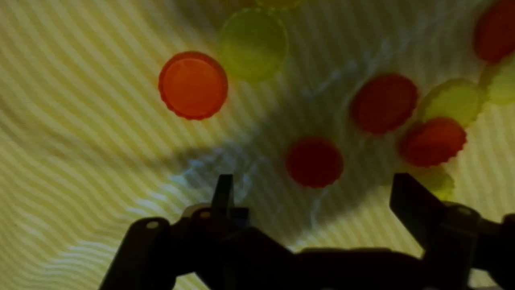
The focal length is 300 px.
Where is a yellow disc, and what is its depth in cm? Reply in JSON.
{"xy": [253, 45], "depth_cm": 13.2}
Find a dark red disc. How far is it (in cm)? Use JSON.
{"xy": [315, 162], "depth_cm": 16.5}
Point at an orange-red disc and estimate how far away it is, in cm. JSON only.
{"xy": [193, 85], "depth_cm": 14.0}
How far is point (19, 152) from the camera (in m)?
0.15
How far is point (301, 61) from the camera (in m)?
0.14
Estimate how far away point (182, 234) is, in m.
0.11
